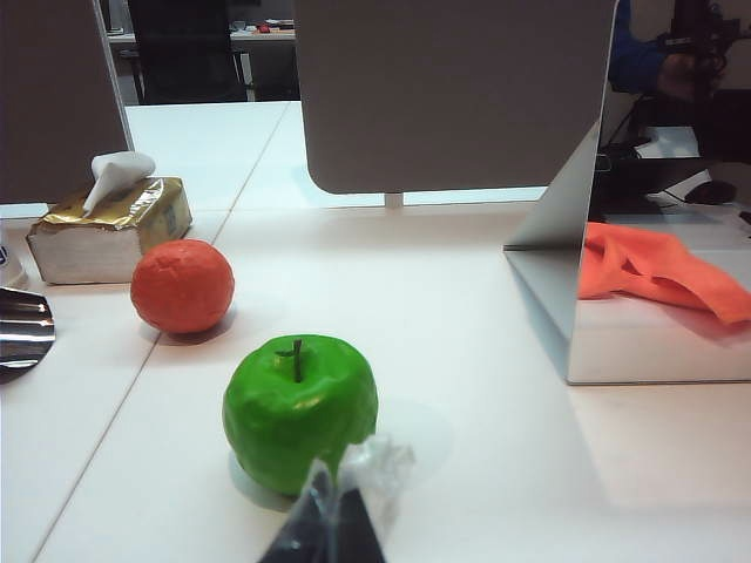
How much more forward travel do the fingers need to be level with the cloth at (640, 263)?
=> 222 mm.
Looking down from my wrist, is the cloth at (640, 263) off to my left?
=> No.
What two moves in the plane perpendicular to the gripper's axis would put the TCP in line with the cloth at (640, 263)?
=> Right: 159 mm / down: 66 mm.
